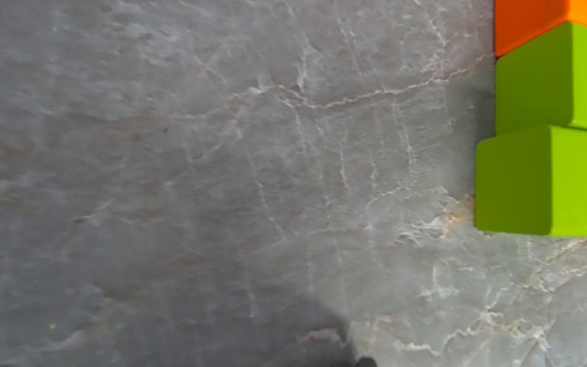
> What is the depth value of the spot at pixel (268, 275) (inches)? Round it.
4 in.
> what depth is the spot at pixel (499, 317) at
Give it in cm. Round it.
It's roughly 11 cm from the lens.
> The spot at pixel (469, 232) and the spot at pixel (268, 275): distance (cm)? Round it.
About 7 cm, straight-line.
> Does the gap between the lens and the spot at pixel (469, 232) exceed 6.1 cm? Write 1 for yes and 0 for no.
1
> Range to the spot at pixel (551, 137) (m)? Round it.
Roughly 0.08 m from the viewpoint.
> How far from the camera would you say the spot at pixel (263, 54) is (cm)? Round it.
The camera is 10 cm from the spot at pixel (263, 54).
